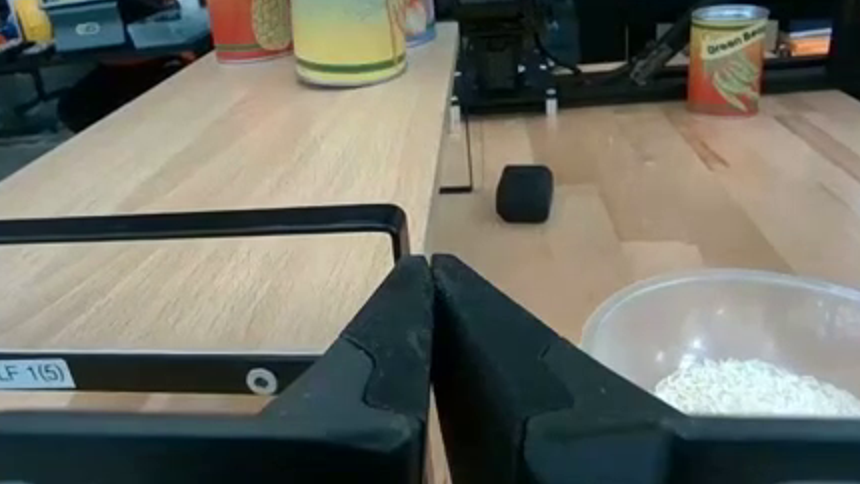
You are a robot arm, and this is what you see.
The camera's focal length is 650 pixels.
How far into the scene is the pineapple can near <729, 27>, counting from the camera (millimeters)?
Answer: About 620 millimeters.
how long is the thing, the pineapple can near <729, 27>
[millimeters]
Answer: It's about 106 millimeters long.
